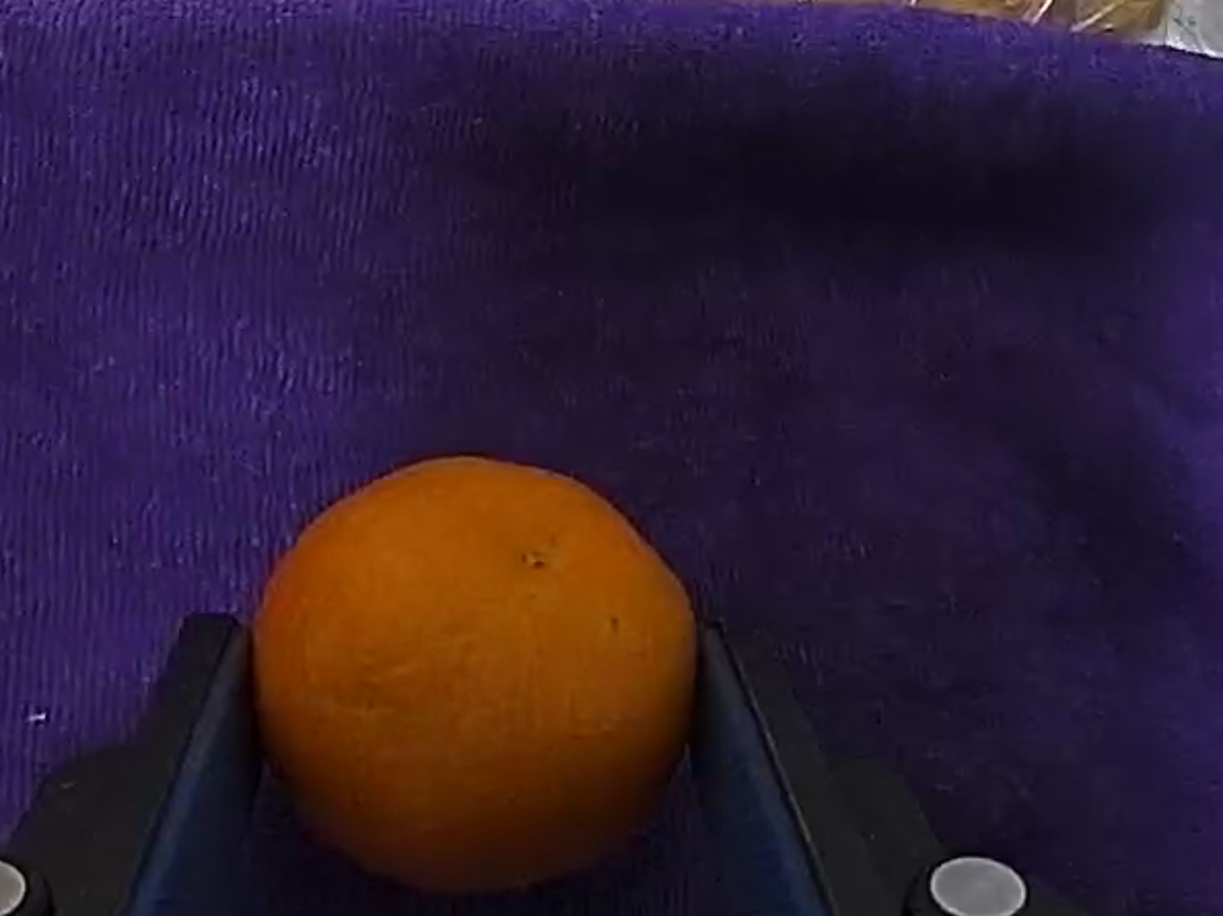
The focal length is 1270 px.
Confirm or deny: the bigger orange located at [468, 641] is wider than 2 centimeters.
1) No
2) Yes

2

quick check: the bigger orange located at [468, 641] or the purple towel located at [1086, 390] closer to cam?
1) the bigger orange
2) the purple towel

1

